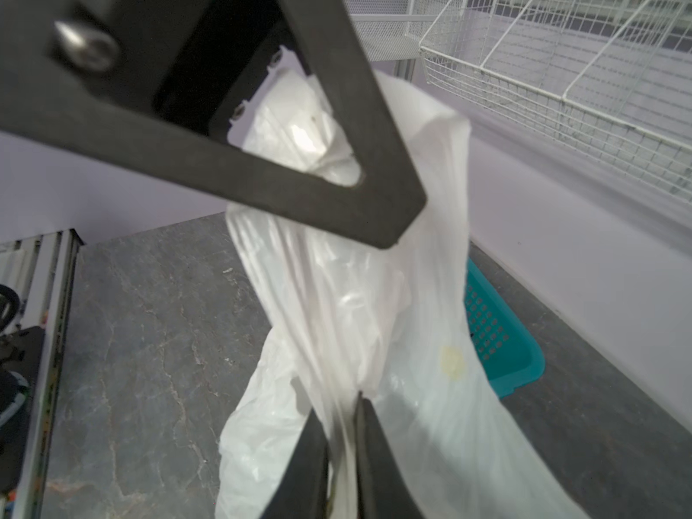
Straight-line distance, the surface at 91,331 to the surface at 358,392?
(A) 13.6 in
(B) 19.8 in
(B)
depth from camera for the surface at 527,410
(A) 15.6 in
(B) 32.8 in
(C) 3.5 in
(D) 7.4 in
(A)
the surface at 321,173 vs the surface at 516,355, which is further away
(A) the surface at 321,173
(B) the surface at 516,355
(B)
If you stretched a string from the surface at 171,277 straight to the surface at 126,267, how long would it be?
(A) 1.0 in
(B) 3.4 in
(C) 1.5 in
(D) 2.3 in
(B)
